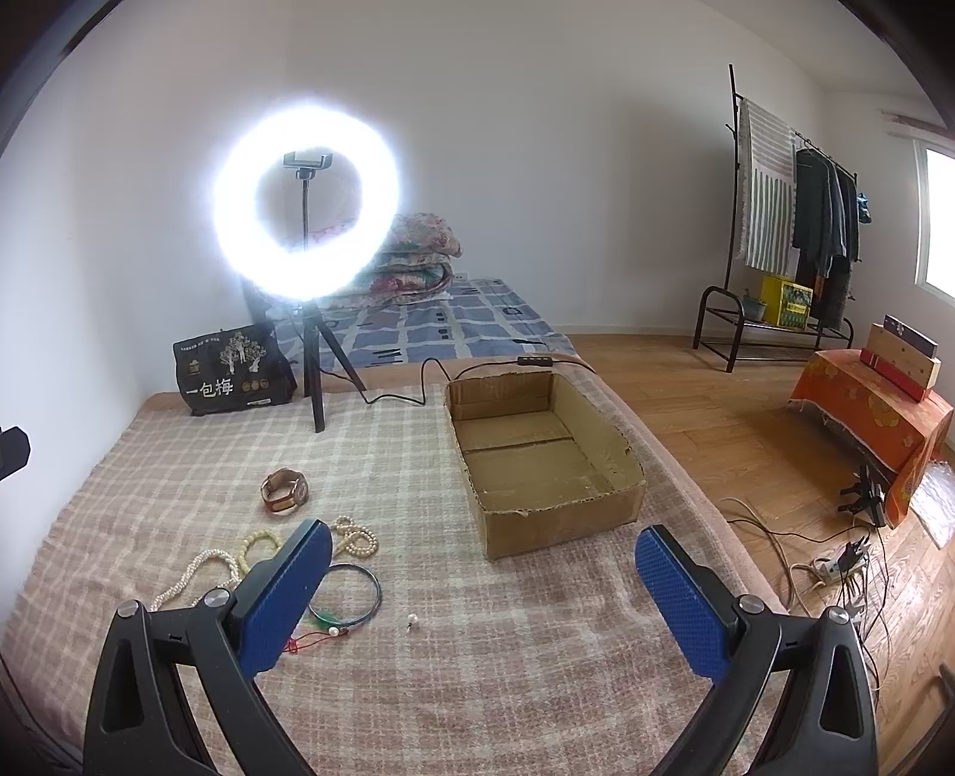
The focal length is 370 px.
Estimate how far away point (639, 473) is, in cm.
33.9
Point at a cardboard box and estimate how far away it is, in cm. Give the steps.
Position in the image: (552, 473)
Edges: (465, 472), (622, 433)
Size in pixels = √((622 - 465)² + (472 - 433)²) = 162 px
Actual size ≈ 18.7 cm
Depth = focal length · actual size / size in pixels = 370 · 18.7 / 162 = 42.7 cm
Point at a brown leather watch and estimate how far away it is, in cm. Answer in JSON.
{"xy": [286, 486], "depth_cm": 40.8}
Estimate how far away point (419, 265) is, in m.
1.182
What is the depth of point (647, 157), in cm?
144.3
